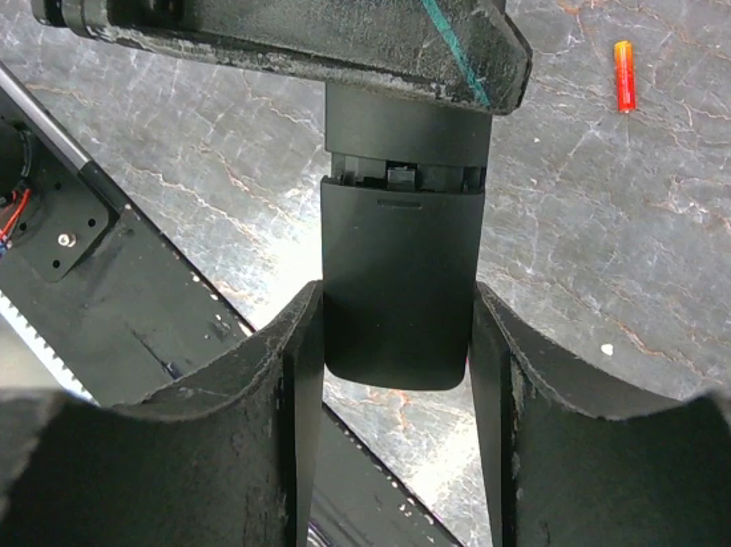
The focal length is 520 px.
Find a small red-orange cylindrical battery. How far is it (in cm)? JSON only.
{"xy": [626, 101], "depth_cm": 31.4}
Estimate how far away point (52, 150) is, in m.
0.378
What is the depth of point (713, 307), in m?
0.306
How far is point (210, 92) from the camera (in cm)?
37.0
